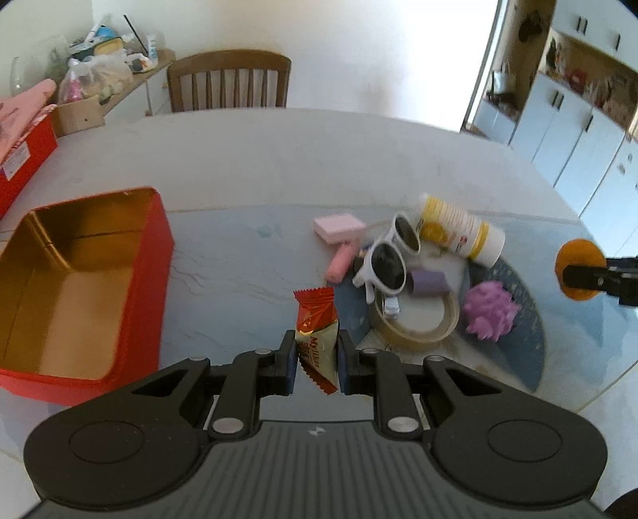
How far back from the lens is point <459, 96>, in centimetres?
approximately 110.0 cm
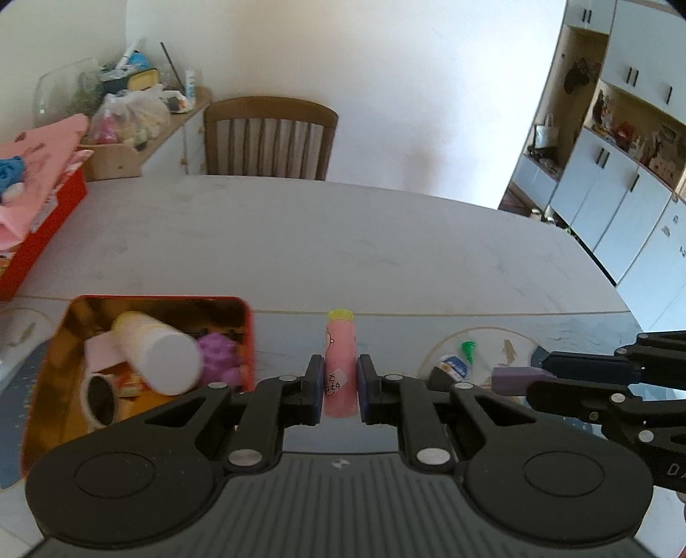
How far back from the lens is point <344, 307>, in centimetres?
approximately 35.8 cm
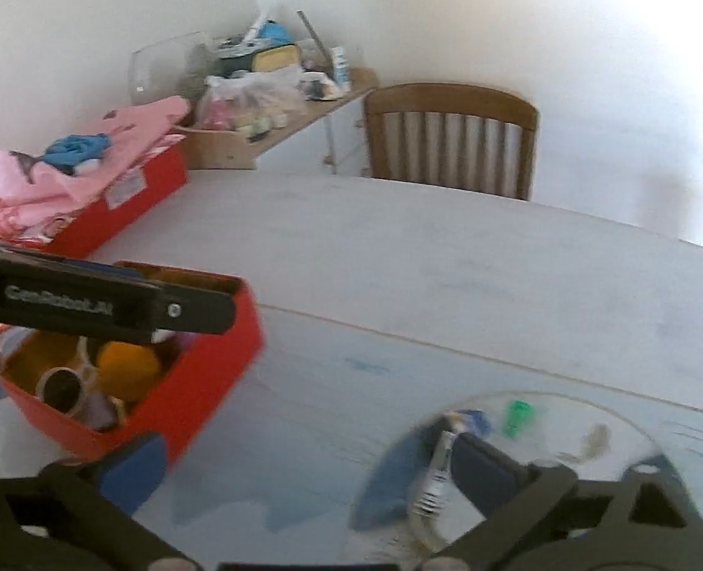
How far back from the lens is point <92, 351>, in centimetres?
approximately 37.3 cm
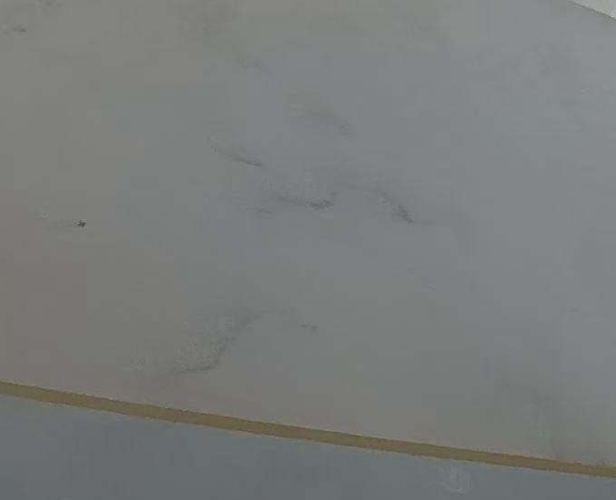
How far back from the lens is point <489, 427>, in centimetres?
approximately 20.1 cm
